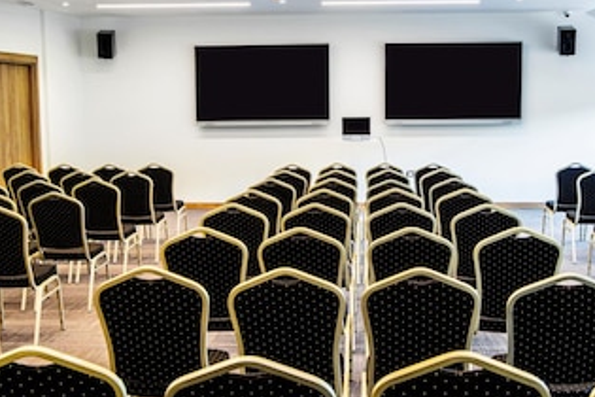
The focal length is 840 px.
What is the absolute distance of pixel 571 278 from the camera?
3.49m

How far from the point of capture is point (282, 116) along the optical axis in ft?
53.0

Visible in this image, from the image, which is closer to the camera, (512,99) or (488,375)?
(488,375)

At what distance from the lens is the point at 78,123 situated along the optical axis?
54.6 feet

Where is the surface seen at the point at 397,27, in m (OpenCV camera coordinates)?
(1.90, -3.23, 15.98)

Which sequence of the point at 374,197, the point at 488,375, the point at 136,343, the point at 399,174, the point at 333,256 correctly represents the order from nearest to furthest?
1. the point at 488,375
2. the point at 136,343
3. the point at 333,256
4. the point at 374,197
5. the point at 399,174

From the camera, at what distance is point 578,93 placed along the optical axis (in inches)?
628

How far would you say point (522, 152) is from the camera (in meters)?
16.1

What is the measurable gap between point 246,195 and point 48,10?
32.0 ft

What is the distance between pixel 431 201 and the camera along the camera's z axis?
28.4 ft

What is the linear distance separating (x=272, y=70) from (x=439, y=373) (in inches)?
553

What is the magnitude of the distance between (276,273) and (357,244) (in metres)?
4.53

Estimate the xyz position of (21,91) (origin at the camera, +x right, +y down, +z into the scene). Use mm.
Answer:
(-4894, -1891, 15242)

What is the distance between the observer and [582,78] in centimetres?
1593

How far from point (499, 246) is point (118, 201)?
15.3 feet

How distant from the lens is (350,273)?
6.86 metres

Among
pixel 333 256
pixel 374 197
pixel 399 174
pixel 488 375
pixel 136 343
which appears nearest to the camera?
pixel 488 375

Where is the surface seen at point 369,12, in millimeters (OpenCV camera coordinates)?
(1352, -3484, 15871)

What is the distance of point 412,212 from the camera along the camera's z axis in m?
6.16

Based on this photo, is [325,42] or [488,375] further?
[325,42]

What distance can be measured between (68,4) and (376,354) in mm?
12341

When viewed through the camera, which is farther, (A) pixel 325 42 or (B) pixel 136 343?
(A) pixel 325 42

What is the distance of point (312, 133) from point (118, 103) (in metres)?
3.85
